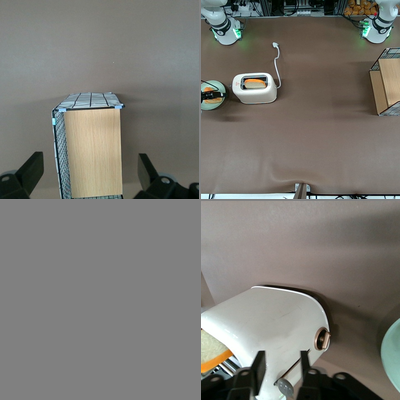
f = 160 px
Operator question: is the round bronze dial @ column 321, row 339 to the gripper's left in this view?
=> no
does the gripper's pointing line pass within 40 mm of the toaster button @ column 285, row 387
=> no
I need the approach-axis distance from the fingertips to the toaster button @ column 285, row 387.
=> about 29 mm
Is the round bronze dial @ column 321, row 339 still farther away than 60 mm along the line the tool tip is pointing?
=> yes
